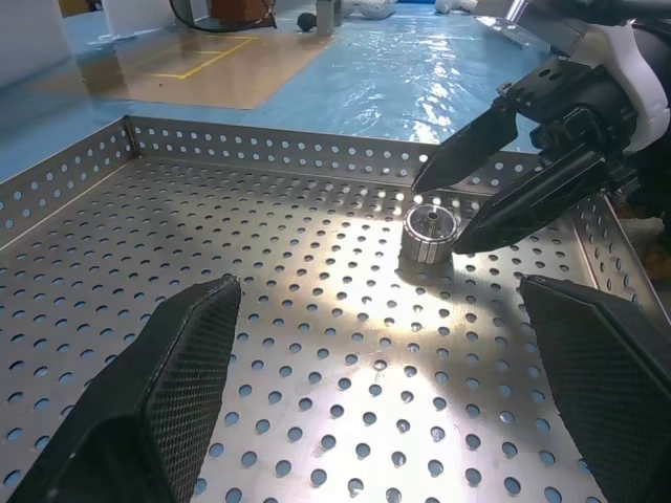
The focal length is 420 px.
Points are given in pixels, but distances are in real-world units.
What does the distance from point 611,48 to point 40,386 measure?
307 millimetres

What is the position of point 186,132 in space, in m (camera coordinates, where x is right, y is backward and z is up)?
(-0.132, -0.364, 0.106)

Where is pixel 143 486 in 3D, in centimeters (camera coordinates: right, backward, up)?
(-2.9, -6.0, -3.5)

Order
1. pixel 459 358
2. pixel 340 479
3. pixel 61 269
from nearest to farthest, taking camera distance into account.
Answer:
pixel 340 479 < pixel 459 358 < pixel 61 269

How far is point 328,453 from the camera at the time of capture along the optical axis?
0.167 meters

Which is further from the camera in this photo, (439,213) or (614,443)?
(439,213)

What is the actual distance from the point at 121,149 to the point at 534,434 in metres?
0.380

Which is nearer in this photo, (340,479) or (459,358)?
(340,479)

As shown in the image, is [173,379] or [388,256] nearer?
[173,379]

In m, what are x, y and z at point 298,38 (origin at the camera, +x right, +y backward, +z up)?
(-0.074, -0.828, 0.435)

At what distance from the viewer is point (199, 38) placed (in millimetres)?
818

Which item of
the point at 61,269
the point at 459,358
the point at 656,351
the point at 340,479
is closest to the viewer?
the point at 656,351

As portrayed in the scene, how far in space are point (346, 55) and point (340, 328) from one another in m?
0.625

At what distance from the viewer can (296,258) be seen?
0.881ft

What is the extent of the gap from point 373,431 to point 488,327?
0.287 feet

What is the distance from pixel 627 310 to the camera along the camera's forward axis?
7.3 centimetres

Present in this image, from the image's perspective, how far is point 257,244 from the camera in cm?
27.9

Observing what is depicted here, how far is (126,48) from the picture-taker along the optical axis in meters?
0.750

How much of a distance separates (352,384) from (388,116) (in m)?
0.358

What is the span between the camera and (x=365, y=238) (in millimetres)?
287

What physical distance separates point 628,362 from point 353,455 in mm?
127

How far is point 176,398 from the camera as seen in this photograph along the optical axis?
0.066 m

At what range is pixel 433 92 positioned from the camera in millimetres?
542
